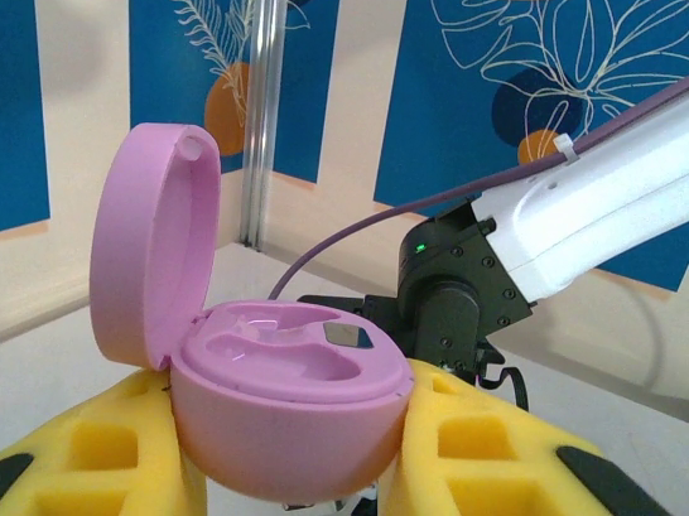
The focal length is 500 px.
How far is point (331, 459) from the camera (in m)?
0.069
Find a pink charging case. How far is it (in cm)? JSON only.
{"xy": [289, 390], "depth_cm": 6.9}
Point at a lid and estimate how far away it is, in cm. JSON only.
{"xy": [131, 247], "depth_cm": 7.2}
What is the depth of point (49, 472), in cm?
6.0
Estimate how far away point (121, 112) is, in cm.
67.3
